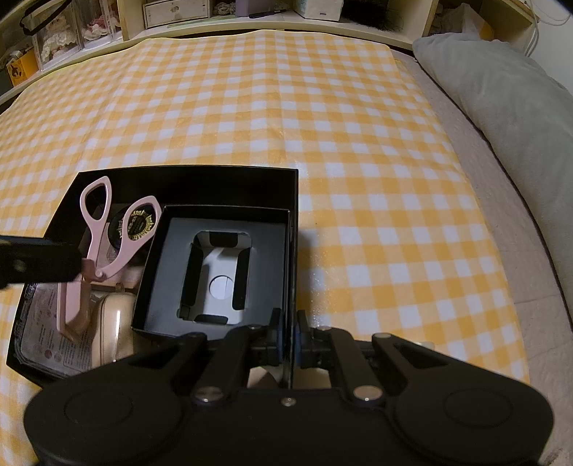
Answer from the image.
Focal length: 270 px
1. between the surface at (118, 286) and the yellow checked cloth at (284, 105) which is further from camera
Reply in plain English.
I'd go with the yellow checked cloth at (284, 105).
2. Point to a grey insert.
(219, 273)
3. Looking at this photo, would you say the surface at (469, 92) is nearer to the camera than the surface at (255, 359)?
no
